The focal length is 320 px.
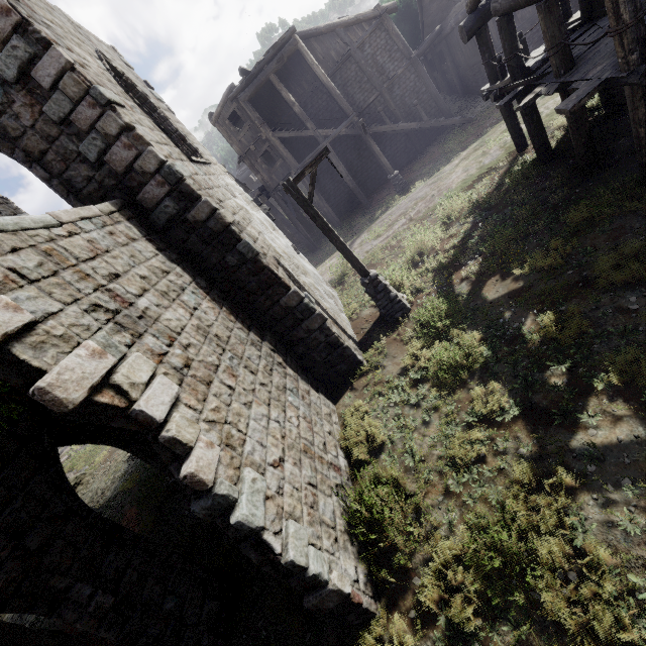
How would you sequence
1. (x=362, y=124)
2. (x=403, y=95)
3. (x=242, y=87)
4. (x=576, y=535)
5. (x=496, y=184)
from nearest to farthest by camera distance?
(x=576, y=535) → (x=496, y=184) → (x=362, y=124) → (x=242, y=87) → (x=403, y=95)

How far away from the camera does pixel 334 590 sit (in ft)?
13.9

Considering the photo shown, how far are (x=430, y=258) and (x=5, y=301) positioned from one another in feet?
36.9

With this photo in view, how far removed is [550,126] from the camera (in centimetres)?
1292

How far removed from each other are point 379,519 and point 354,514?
0.42 metres

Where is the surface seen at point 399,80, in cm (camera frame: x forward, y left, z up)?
(2108, -497, 1584)

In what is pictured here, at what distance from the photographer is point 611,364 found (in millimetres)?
5188

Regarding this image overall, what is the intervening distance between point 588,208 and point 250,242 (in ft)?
27.7

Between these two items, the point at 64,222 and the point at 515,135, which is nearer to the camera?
the point at 64,222

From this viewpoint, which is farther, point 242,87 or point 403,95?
point 403,95

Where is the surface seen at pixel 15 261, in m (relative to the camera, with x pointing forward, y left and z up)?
(3.73, 3.55, 0.71)

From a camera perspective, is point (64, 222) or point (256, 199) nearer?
point (64, 222)

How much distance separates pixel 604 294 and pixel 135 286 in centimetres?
856

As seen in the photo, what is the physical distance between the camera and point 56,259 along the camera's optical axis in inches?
167

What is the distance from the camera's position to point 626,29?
5691 millimetres

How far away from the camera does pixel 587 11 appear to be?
29.7 feet

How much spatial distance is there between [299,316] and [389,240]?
8.50m

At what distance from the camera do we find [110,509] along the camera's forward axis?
1255cm

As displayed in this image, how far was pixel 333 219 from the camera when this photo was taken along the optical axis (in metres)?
22.6

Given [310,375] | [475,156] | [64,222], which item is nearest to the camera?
[64,222]

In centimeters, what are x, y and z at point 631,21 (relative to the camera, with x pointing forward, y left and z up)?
(561, -535, 523)

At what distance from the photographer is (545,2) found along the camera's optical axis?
7.14 m

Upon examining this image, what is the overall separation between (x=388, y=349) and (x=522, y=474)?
16.0ft
